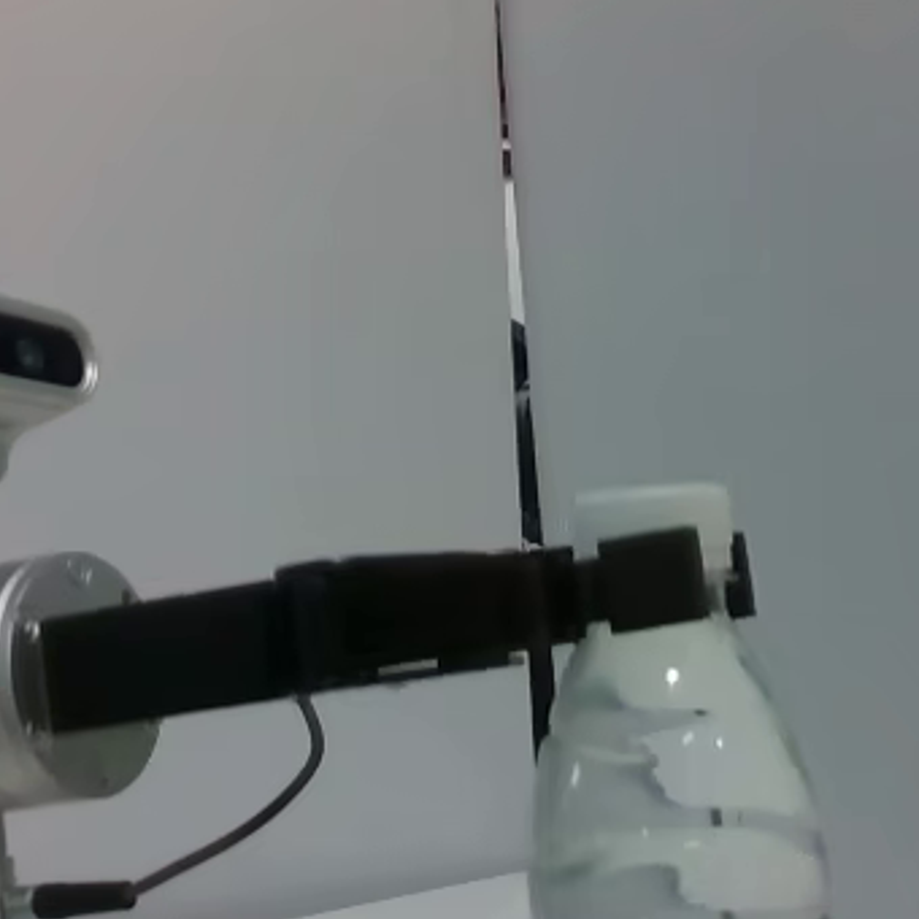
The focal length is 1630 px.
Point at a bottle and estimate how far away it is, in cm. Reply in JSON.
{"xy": [677, 877], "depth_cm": 30.3}
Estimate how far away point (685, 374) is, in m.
0.771
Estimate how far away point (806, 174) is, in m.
0.682
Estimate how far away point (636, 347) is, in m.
0.805
